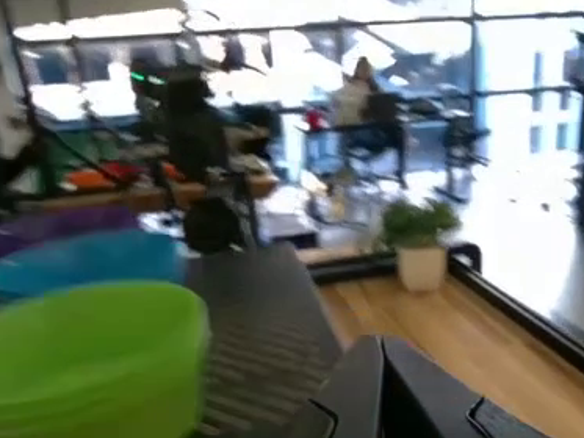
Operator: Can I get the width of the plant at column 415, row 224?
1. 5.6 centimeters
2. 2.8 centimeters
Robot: 1
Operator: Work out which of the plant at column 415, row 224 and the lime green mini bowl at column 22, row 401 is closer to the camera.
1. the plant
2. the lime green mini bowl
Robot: 2
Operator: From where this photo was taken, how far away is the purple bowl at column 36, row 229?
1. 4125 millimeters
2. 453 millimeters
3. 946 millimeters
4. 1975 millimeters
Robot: 2
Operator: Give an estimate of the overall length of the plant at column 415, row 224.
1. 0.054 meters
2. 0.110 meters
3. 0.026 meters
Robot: 2
